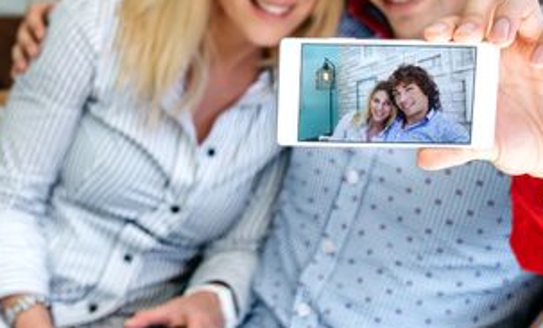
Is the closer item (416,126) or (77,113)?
(416,126)

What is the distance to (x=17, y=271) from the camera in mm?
1730

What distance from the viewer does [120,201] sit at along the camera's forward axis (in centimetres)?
179

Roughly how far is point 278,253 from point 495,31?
0.65m

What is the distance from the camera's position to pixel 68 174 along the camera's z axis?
1800 millimetres

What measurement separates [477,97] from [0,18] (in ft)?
4.09

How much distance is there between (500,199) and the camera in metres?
1.57

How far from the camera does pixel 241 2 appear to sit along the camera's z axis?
172 cm

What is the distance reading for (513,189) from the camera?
1417mm

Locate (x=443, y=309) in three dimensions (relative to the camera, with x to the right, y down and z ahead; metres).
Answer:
(0.21, 0.18, 1.62)

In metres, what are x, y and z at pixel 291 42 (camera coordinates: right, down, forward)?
(0.02, -0.11, 1.15)

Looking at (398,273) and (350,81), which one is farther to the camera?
(398,273)

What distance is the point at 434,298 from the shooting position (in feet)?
5.33

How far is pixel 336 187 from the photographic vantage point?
1689 mm

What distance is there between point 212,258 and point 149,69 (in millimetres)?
285

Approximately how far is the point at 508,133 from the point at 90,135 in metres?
0.72

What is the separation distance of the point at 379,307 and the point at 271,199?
26cm

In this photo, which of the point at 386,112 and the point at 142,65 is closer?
the point at 386,112

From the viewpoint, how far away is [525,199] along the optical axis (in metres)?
1.40

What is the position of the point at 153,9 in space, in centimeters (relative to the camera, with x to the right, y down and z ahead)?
(-17, -22, 176)

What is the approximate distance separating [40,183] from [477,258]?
2.03 feet
